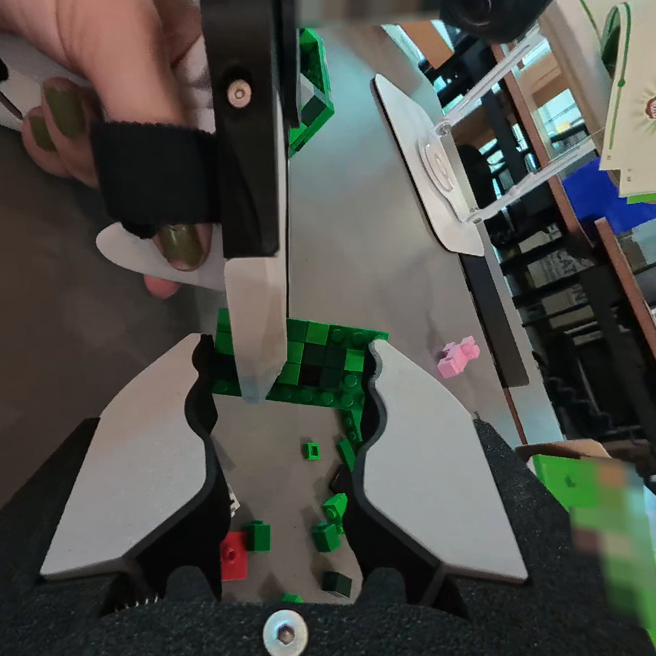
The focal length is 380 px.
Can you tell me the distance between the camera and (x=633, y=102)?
13.56 inches

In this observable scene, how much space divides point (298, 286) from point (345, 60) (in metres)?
0.325

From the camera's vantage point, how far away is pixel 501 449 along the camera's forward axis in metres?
0.085

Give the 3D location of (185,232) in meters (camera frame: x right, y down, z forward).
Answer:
(-0.041, -0.026, 0.107)

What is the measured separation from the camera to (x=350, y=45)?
469 mm

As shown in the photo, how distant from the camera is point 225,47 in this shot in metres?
0.088

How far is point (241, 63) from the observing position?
0.291 feet

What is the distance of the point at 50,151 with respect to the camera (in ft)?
0.404

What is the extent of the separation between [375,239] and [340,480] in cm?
20.9

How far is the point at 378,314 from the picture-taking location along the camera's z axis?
0.288 meters

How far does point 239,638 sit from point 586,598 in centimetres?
5.2

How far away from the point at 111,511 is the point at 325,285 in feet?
0.659

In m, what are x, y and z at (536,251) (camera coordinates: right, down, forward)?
(0.929, -0.326, 1.914)

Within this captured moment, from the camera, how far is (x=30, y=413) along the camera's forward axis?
104mm

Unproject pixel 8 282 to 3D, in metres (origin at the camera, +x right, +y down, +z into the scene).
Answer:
(-0.103, -0.014, 0.115)

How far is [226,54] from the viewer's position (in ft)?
0.290
